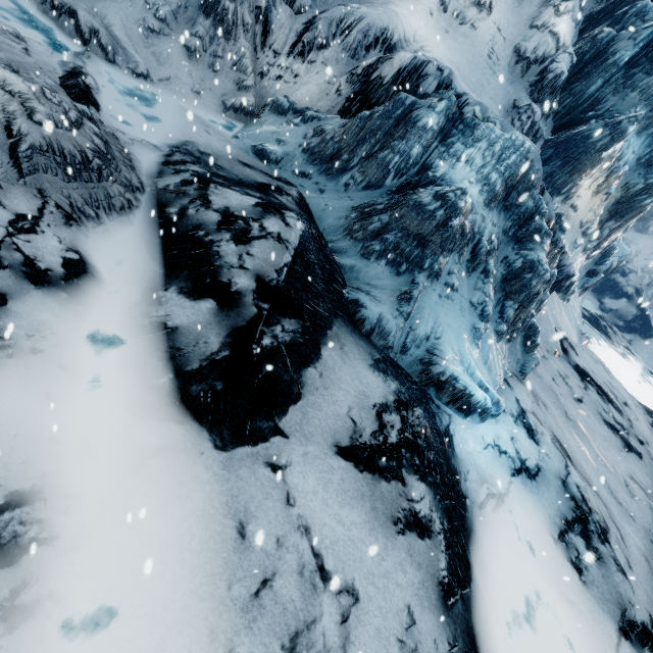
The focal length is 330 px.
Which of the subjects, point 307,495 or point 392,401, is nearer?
point 307,495

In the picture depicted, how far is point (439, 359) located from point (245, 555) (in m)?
6.05

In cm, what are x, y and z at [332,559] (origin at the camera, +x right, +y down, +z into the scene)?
(7, 305, 428)

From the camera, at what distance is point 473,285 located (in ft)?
34.1

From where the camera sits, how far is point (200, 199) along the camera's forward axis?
6707 mm

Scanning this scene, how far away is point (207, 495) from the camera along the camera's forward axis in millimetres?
4156

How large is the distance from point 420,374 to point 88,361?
267 inches

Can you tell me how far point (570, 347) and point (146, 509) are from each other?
2120 centimetres

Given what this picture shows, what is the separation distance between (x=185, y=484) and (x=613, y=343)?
43.6 meters

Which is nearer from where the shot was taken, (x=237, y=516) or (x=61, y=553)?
(x=61, y=553)

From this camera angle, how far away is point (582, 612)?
6.99 m

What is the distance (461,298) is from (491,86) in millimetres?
14372

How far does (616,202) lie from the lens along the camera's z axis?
22016 millimetres

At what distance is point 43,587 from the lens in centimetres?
304

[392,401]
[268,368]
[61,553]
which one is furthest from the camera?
[392,401]

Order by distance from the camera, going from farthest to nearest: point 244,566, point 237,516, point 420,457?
point 420,457
point 237,516
point 244,566

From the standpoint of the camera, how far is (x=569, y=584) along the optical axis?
7289 mm

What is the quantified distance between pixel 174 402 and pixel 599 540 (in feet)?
36.0

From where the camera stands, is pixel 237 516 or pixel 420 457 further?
pixel 420 457

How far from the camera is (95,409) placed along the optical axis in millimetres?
4188

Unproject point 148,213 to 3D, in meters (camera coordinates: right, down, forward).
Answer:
(-3.51, -2.22, 6.44)

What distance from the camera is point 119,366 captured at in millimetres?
4602

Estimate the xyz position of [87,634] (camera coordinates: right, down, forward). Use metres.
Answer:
(-2.27, 2.91, 3.09)
